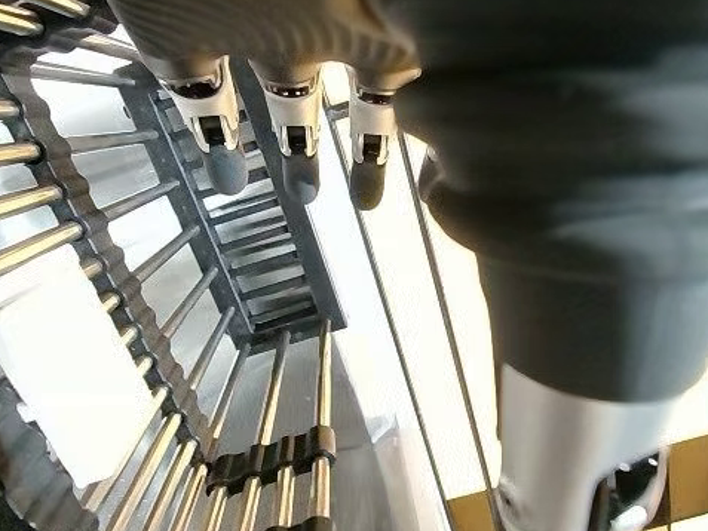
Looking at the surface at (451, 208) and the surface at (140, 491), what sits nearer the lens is the surface at (451, 208).
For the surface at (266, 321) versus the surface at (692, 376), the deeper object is the surface at (266, 321).
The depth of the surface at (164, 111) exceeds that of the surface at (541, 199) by 25.4 cm.
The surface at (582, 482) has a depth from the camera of 7.0 cm.
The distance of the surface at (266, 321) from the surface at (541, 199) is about 33.6 cm.
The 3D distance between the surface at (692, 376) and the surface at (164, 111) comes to 32.4 cm.
